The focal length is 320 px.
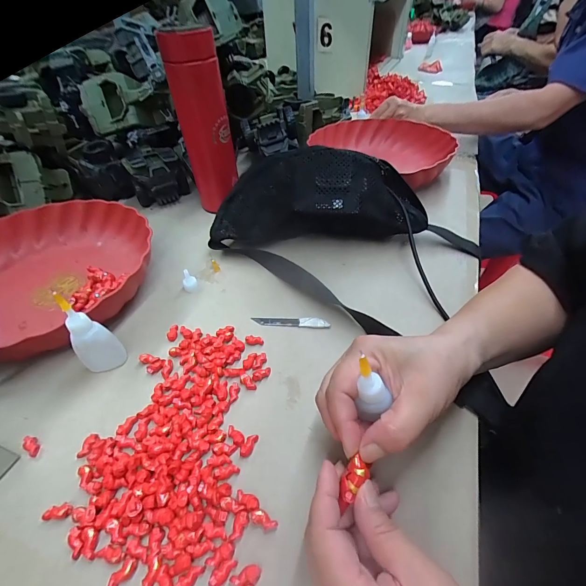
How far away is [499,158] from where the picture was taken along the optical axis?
99.5 centimetres

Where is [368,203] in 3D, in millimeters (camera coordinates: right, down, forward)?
(89, -105, 379)

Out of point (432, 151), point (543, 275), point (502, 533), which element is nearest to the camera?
point (502, 533)

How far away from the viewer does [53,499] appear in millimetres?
233

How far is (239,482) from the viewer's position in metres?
0.238

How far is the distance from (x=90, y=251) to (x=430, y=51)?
1.627 metres

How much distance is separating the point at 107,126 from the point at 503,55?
154.7 centimetres

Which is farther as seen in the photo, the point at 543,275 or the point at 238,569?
the point at 543,275

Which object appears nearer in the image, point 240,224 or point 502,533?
point 502,533

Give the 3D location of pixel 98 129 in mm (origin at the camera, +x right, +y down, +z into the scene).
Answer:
(-293, -246, 489)

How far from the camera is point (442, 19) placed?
1.854 m

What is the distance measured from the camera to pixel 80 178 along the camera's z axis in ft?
1.608

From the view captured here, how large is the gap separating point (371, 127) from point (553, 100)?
33.0cm

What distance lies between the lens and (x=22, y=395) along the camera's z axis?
0.294 meters

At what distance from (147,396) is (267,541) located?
0.504 feet

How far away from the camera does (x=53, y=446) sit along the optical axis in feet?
0.858

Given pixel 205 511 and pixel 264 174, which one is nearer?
pixel 205 511

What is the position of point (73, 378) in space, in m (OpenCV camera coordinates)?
(-0.206, 0.080, 0.304)

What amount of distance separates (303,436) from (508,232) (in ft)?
2.472

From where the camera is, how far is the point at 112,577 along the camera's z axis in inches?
7.82

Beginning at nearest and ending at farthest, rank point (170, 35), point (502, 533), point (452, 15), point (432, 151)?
1. point (502, 533)
2. point (170, 35)
3. point (432, 151)
4. point (452, 15)

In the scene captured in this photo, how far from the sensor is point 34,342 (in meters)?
0.282

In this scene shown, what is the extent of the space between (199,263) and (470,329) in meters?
0.307
